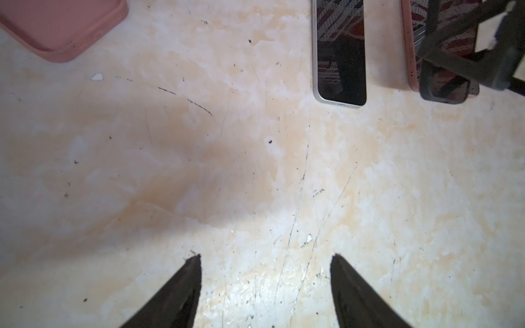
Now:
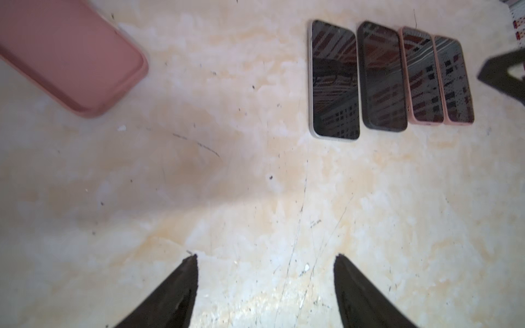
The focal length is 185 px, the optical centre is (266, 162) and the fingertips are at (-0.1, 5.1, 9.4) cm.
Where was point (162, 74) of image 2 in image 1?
[144, 18]
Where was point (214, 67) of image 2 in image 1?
[205, 15]
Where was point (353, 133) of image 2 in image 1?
[358, 99]
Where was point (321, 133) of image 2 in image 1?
[327, 97]
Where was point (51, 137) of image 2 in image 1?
[8, 81]
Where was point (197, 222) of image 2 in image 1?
[188, 187]
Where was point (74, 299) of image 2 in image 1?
[45, 269]
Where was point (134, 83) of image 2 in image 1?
[110, 25]
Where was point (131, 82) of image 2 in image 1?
[107, 24]
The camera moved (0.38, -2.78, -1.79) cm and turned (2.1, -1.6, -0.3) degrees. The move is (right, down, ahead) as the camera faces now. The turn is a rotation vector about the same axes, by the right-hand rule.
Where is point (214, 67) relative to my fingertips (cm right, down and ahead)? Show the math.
Same point in image 1: (205, 15)
Lens distortion: small
With the camera's turn undone = (205, 15) rotated by (-2.1, 1.6, 0.3) degrees = (213, 27)
Disparity in y = 27 − 67 = -40 px
Pixels from centre = 27 − 162 = -135 px
Depth = (focal length × move down − pixels from centre × move ahead) / disparity = (185 × (-2.78) − (-135) × (-1.79)) / (-40) = (-514.3 − 241.65) / (-40) = -755.95 / (-40) = 18.9 cm
Right of the camera ≈ -5.3 cm
Down from the camera ≈ -9.1 cm
Offset = (right, down, depth) − fingertips = (-5.3, -9.1, 18.9) − (-0.1, 5.1, 9.4) = (-5.2, -14.2, 9.5) cm
Is that point where the fingertips would close? no
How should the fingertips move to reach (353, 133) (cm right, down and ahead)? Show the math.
Same point in image 1: (358, 99)
Lens distortion: small
With the camera's turn undone = (358, 99) rotated by (-2.1, 1.6, 0.3) degrees = (364, 106)
Disparity in y = 106 − 133 = -27 px
Pixels from centre = 106 − 162 = -56 px
Depth = (focal length × move down − pixels from centre × move ahead) / disparity = (185 × (-2.78) − (-56) × (-1.79)) / (-27) = (-514.3 − 100.24) / (-27) = -614.54 / (-27) = 22.8 cm
Right of the camera ≈ 10.7 cm
Down from the camera ≈ -3.3 cm
Offset = (right, down, depth) − fingertips = (10.7, -3.3, 22.8) − (-0.1, 5.1, 9.4) = (10.8, -8.4, 13.4) cm
Is that point where the fingertips would close? no
